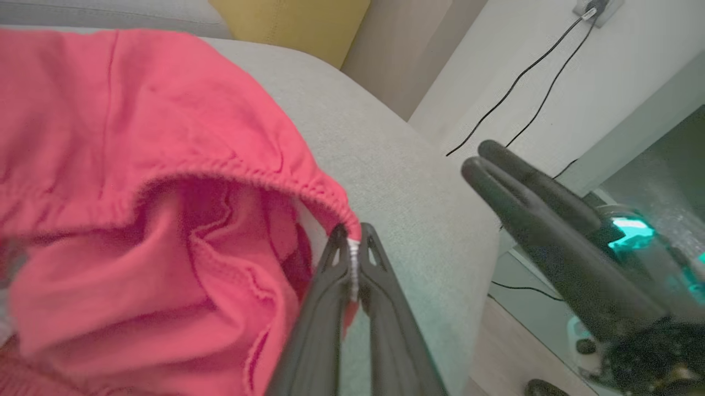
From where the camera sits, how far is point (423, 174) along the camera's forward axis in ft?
1.201

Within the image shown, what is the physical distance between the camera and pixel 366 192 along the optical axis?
26.9cm

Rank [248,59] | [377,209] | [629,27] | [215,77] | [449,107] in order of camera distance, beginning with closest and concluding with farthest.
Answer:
[215,77]
[377,209]
[248,59]
[629,27]
[449,107]

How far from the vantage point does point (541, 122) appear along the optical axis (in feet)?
2.692

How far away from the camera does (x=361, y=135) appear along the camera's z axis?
0.349m

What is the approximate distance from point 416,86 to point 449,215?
65.0 cm

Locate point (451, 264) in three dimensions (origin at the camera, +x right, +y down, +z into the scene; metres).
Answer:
(0.096, 0.053, 0.263)

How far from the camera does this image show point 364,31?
0.727 m

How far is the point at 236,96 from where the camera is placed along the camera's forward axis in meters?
0.141

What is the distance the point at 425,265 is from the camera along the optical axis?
0.799 feet

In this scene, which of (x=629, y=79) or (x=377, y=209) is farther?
(x=629, y=79)

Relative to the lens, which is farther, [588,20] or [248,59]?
[588,20]

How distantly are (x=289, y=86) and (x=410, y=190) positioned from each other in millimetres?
205

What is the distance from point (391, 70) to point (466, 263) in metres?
0.633

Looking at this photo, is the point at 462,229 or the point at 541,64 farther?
the point at 541,64

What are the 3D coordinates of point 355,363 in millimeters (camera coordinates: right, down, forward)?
(1, 94, 164)

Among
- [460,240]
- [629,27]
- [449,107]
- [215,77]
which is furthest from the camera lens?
[449,107]

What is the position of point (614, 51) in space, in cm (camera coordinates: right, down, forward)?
(69.5, -42.3, 67.3)

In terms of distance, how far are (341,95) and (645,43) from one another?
0.831m

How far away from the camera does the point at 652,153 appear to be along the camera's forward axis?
559 millimetres

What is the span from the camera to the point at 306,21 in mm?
592

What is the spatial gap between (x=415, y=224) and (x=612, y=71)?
2.799 ft

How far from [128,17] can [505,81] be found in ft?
3.077
